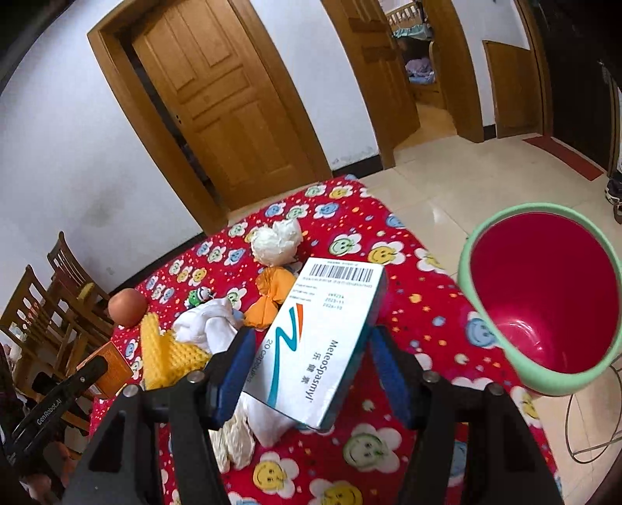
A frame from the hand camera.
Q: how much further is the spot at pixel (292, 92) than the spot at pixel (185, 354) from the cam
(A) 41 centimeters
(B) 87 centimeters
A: (B) 87 centimeters
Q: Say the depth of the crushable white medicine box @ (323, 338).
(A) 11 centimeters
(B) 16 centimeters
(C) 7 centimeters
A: (A) 11 centimeters
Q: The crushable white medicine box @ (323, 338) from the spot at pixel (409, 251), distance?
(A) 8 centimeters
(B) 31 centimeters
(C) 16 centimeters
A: (C) 16 centimeters
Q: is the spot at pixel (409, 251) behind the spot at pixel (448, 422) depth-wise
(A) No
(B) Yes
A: (B) Yes
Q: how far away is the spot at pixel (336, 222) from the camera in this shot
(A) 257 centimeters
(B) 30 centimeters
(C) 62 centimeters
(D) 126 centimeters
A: (B) 30 centimeters
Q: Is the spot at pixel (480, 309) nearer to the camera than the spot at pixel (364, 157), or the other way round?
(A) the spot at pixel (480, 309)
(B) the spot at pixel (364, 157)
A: (A) the spot at pixel (480, 309)
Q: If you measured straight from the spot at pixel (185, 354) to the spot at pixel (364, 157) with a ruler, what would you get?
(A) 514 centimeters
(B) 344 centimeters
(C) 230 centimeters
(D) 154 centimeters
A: (D) 154 centimeters
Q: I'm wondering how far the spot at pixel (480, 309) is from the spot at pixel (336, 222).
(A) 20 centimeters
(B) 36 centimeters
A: (A) 20 centimeters
